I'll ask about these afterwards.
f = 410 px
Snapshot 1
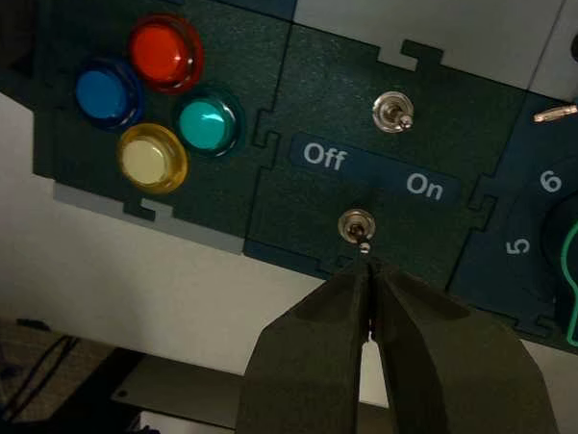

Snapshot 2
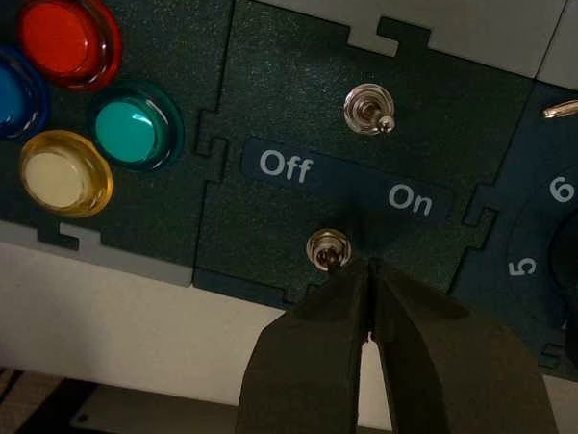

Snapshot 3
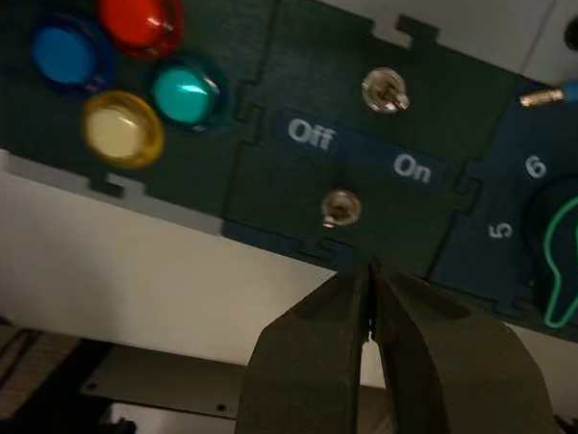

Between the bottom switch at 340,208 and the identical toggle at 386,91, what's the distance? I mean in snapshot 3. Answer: 5.4 cm.
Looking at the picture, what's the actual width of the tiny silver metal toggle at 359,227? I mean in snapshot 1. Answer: 1.7 cm.
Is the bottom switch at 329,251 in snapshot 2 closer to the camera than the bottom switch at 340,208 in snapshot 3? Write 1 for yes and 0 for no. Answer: 1
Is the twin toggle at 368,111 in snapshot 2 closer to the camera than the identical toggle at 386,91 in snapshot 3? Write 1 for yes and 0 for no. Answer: 1
